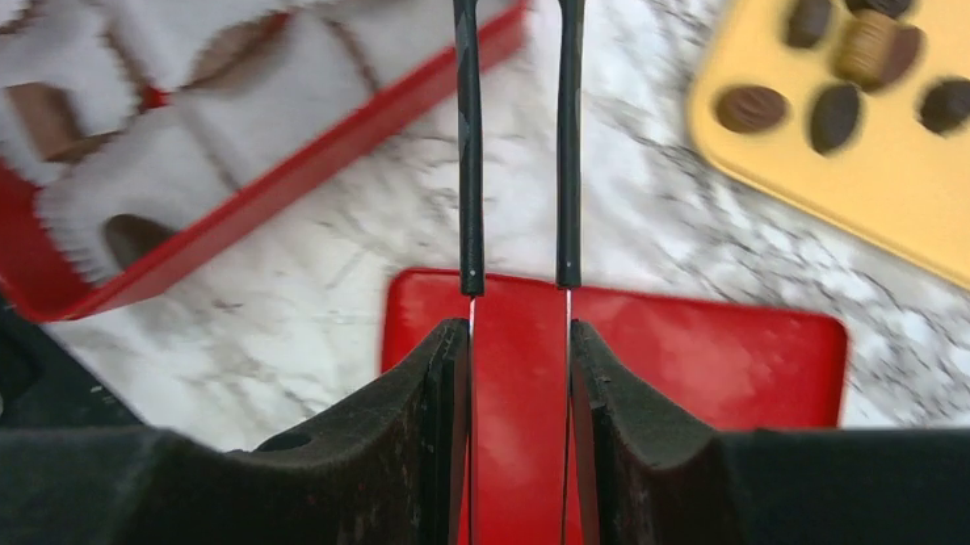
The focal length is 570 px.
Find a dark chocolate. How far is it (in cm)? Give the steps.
Location: (836, 112)
Edges: (835, 84), (835, 150)
Size in pixels = 150 - 84 = 66 px
Real size ≈ 3.3 cm
Depth = focal length × real size / size in pixels = 570 × 3.3 / 66 = 28.5 cm
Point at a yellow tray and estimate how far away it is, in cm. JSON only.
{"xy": [940, 197], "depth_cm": 30.5}
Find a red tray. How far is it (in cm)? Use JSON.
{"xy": [747, 361], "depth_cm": 31.1}
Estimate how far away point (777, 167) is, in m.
0.299
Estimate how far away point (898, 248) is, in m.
0.306
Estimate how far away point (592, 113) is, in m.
0.293
